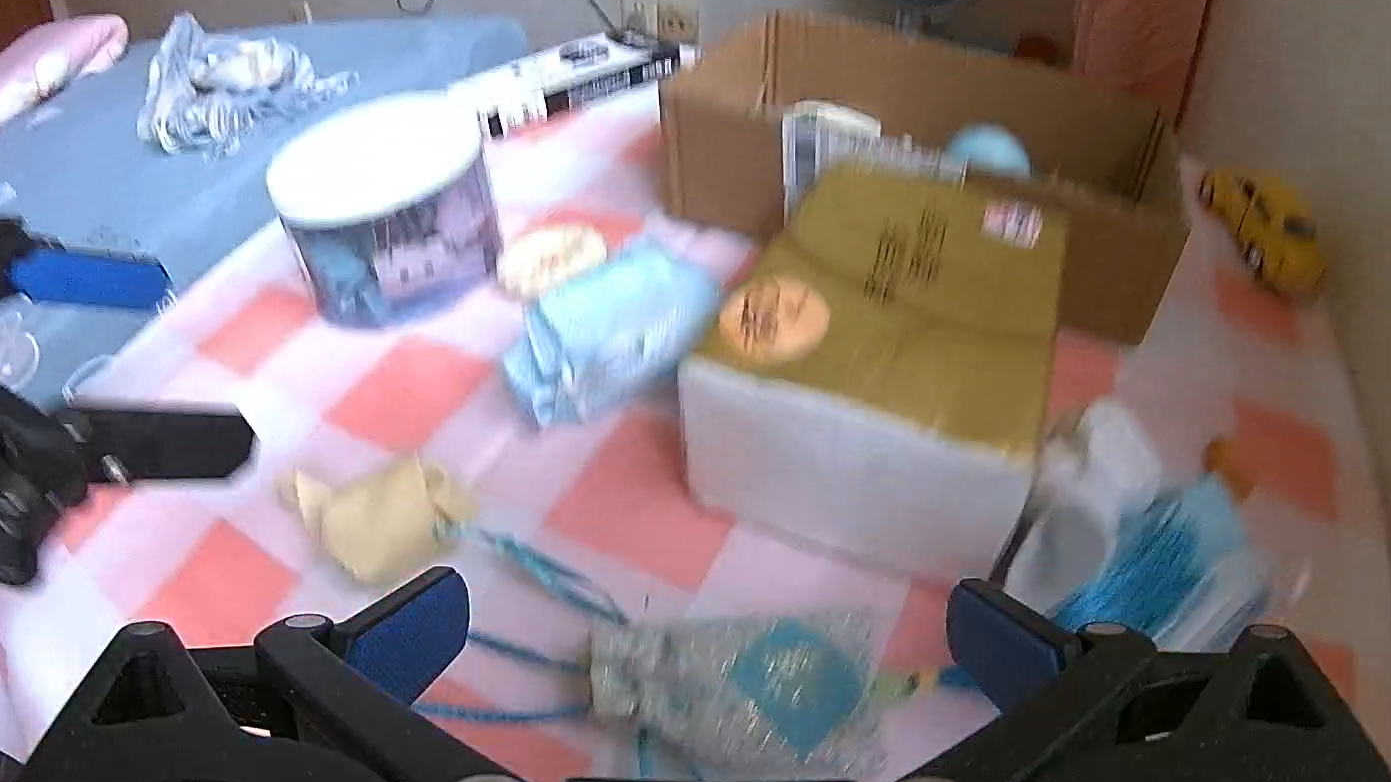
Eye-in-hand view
> Give your best guess for how wide the cardboard box @ (866, 395) is. Use cm. Leave out the unit.
9.2
> Find the distance between the cardboard box @ (866, 395) and the yellow toy car @ (1266, 215). Use cm. Leave out the unit.
31.9
> Work out how far the yellow toy car @ (1266, 215) is from the camera's viewpoint. Use cm. Leave out the unit.
31.9
